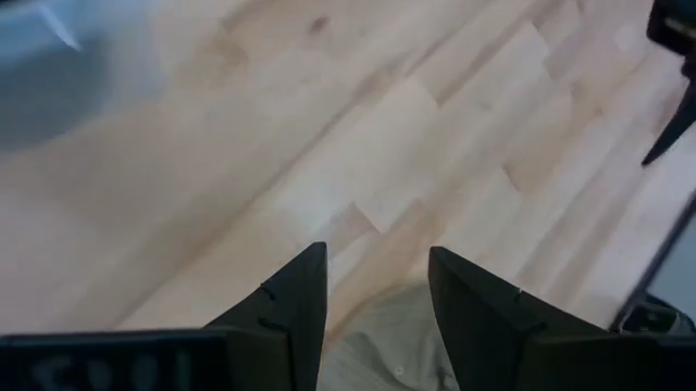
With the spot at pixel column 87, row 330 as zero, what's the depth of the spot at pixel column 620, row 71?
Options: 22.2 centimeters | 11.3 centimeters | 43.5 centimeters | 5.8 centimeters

22.2 centimeters

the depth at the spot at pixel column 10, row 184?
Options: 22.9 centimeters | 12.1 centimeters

22.9 centimeters

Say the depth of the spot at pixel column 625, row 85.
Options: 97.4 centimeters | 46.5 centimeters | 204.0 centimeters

46.5 centimeters

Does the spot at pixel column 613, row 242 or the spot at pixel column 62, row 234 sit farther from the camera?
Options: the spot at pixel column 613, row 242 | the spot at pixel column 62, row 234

the spot at pixel column 613, row 242

